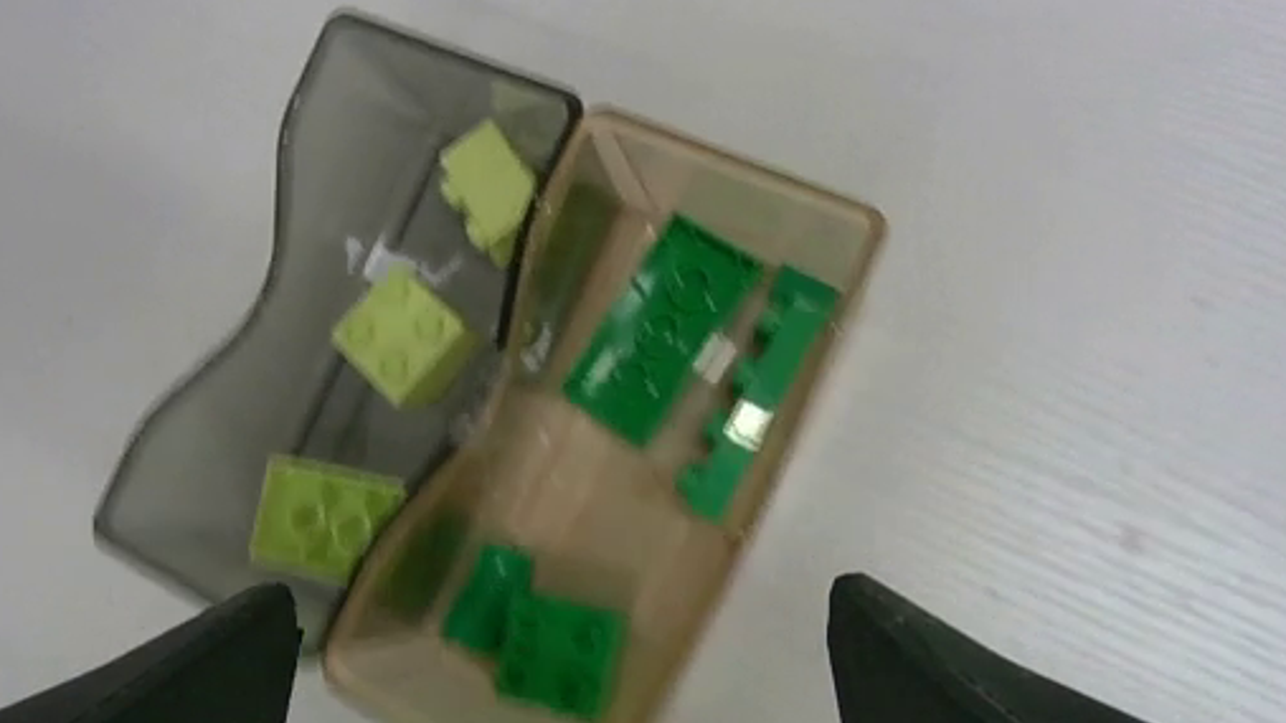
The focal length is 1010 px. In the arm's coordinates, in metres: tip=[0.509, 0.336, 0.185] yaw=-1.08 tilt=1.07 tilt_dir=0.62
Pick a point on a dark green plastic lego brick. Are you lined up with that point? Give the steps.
Dark green plastic lego brick: pixel (688, 285)
Spot straight below the gripper: (701, 628)
Error right in the picture ≈ 0.001 m
Error up in the picture ≈ 0.098 m
Picture right, in the arm's axes = (cos(yaw), sin(yaw)) = (cos(-1.08), sin(-1.08)) = (0.471, -0.882)
Picture up, in the arm's axes = (-sin(yaw), cos(yaw)) = (0.882, 0.471)
Move = error right × picture right + error up × picture up = 0.001 × (0.471, -0.882) + 0.098 × (0.882, 0.471) = (0.087, 0.045) m
Goal = tip + move = (0.509, 0.336) + (0.087, 0.045) = (0.596, 0.381) m
Length of the move = √(0.087² + 0.045²) = 0.098 m
Lined up (within 0.02 m)? 0.098 ≥ 0.02, so no
